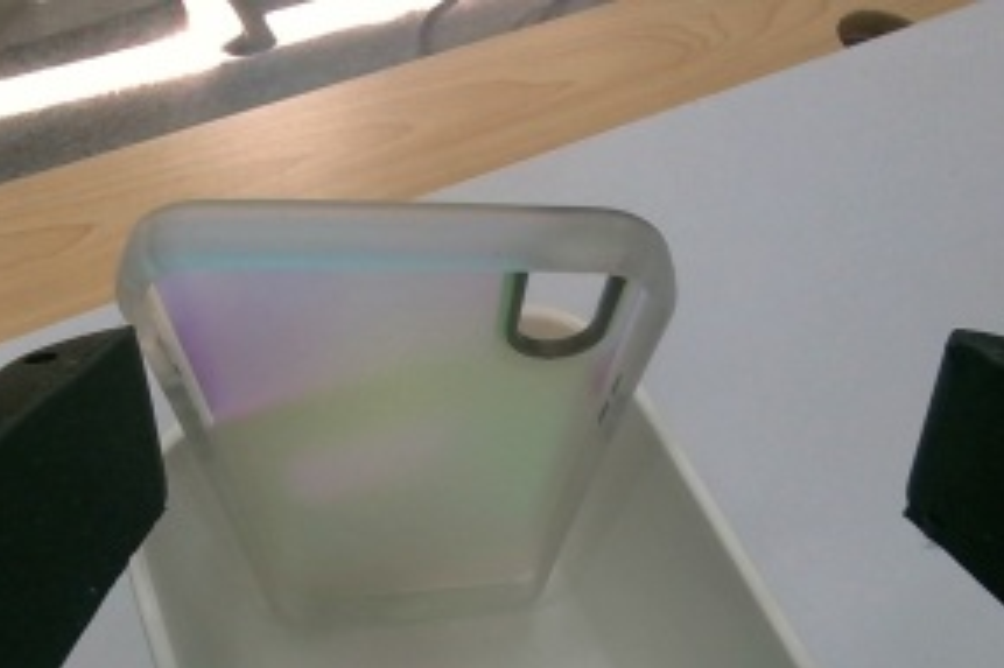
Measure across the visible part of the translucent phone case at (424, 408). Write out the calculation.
Real size ≈ 7.8 cm
Opposite edges: (174, 403), (621, 412)
Size in the image = √((621 - 174)² + (412 - 403)²) = 447 px
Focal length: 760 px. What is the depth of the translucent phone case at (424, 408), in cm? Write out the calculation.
Distance from the camera = focal length × real size / size in the image = 760 × 7.8 / 447 = 13.3 cm
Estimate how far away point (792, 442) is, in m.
0.253
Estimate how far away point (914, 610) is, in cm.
22.7
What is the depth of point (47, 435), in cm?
6.9
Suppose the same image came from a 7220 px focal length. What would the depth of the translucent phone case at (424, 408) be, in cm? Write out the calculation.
Distance from the camera = focal length × real size / size in the image = 7220 × 7.8 / 447 = 126.0 cm
